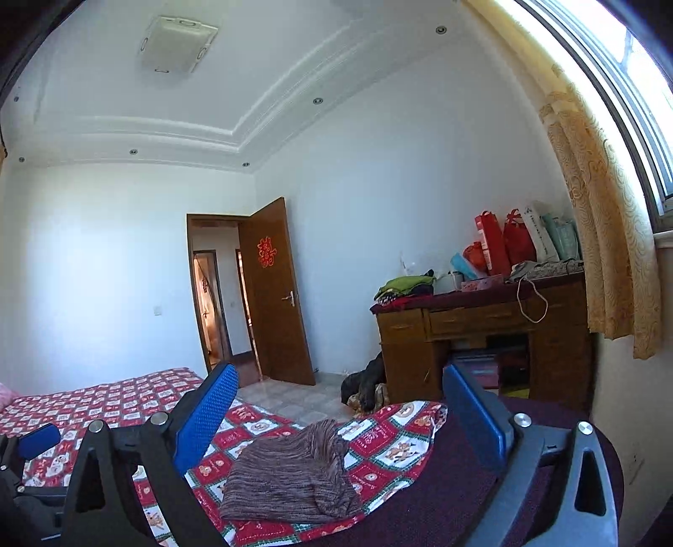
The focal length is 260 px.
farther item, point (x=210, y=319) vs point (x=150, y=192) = Point (x=210, y=319).
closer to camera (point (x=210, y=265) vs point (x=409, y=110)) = Point (x=409, y=110).
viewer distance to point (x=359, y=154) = 2.00 meters.
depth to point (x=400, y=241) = 1.84 meters.
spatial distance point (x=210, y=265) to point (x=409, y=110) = 3.94 meters.
